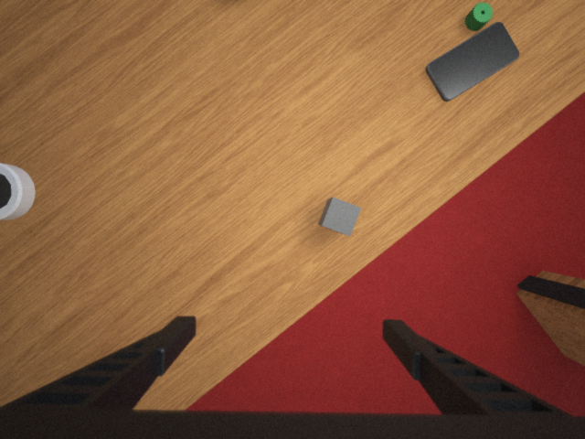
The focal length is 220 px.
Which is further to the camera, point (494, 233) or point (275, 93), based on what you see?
point (494, 233)

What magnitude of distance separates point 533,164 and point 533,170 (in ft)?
0.12

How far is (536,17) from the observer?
0.37 meters

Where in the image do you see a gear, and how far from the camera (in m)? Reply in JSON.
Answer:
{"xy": [478, 16], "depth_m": 0.351}

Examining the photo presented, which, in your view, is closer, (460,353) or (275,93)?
(275,93)

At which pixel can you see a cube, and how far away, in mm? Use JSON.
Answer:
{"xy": [339, 216], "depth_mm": 322}

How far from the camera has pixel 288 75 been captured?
363 mm

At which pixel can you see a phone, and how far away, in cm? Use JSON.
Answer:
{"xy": [472, 61], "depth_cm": 36.0}

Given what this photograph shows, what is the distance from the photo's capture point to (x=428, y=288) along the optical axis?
120.6 cm

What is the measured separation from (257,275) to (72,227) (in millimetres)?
314

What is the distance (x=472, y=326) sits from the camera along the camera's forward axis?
121.2cm

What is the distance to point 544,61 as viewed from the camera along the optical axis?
0.37m

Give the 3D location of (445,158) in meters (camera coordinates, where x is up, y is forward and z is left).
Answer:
(0.103, 0.369, -0.258)

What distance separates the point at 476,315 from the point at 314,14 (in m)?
1.57

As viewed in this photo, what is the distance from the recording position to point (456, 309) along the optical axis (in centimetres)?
120.9

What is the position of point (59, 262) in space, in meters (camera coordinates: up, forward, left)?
(-0.070, 0.360, 0.383)

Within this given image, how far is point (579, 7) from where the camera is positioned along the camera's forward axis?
370 millimetres

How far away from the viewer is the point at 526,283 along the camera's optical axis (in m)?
1.18

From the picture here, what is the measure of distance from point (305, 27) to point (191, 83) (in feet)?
0.69
